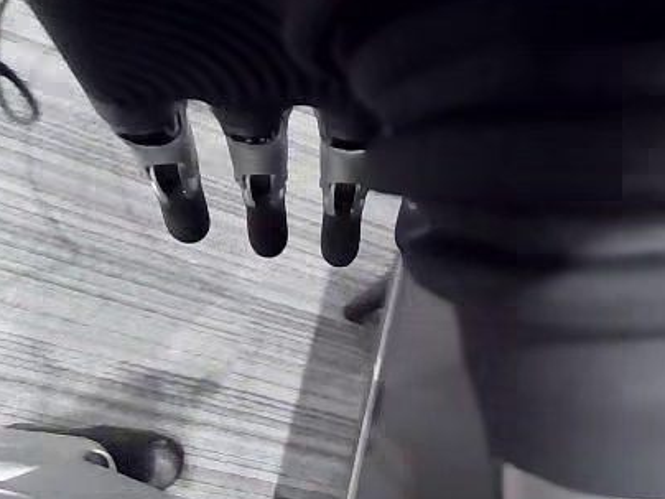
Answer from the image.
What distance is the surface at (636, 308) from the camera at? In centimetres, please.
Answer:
6.2 centimetres
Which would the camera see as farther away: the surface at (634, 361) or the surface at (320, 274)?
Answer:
the surface at (320, 274)
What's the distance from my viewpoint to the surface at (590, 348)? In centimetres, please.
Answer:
6.6 centimetres
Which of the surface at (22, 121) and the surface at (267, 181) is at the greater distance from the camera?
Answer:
the surface at (22, 121)
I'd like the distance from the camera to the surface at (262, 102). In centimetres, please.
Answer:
9.5 centimetres
